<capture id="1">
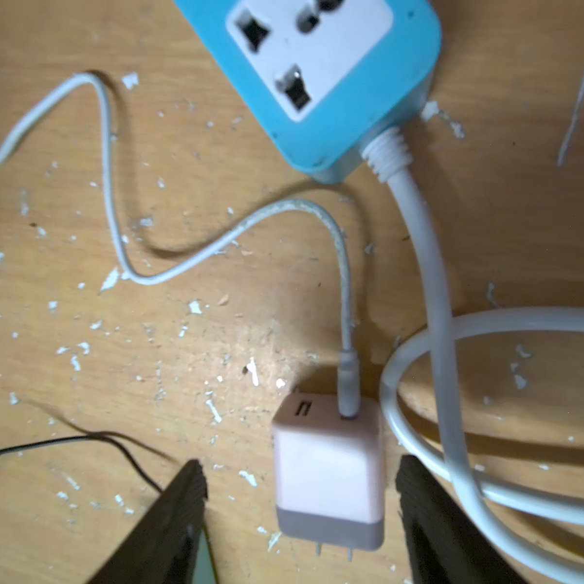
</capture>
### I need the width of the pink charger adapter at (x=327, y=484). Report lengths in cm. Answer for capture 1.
That'd be about 3.9 centimetres.

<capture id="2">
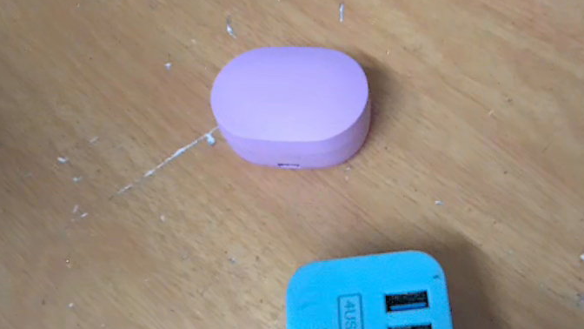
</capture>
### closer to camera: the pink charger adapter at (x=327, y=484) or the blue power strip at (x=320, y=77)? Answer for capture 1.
That would be the blue power strip.

